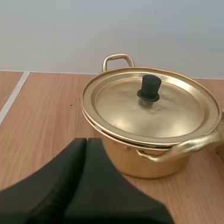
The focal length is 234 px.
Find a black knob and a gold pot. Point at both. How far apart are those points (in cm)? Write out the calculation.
Black knob: at (148, 88), depth: about 27.3 cm
Gold pot: at (153, 127), depth: about 24.5 cm
Offset in the image plane: about 4.2 cm
Depth offset = 27.3 - 24.5 = 2.8 cm
Total distance = sqrt(offset in the image plane^2 + depth offset^2) = sqrt(4.2^2 + 2.8^2) = 5.0 cm
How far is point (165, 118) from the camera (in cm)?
25.5
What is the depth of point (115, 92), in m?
0.302
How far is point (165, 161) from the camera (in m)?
0.228
